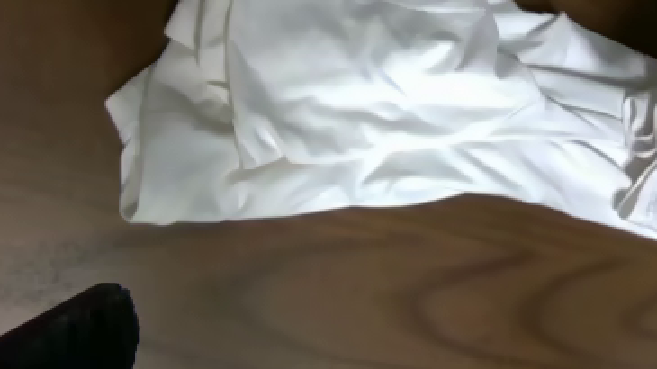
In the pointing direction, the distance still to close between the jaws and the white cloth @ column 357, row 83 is 9.3 inches.
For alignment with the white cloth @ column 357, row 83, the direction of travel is left.
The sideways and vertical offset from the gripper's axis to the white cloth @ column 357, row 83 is 1.2 inches left and 2.5 inches down.
